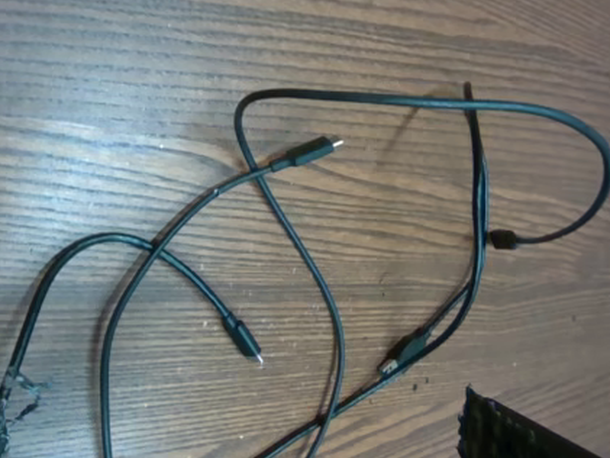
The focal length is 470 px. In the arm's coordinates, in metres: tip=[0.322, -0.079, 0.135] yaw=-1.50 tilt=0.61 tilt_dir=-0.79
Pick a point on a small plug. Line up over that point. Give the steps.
Small plug: at (239, 334)
Spot straight below the gripper: (92, 298)
Offset right in the image ~ 0.077 m
Offset up in the image ~ -0.025 m
Image right, in the arm's axes = (cos(yaw), sin(yaw)) = (cos(-1.50), sin(-1.50)) = (0.071, -0.997)
Image up, in the arm's axes = (-sin(yaw), cos(yaw)) = (0.997, 0.071)
Move = offset right * image right + offset up * image up = 0.077 * (0.071, -0.997) + (-0.025) * (0.997, 0.071) = (-0.019, -0.079) m
Target = tip + move = (0.322, -0.079) + (-0.019, -0.079) = (0.303, -0.158) m
Length of the move = sqrt((-0.019)**2 + (-0.079)**2) = 0.081 m
Lined up before moving (within 0.02 m)? 0.081 >= 0.02, so no
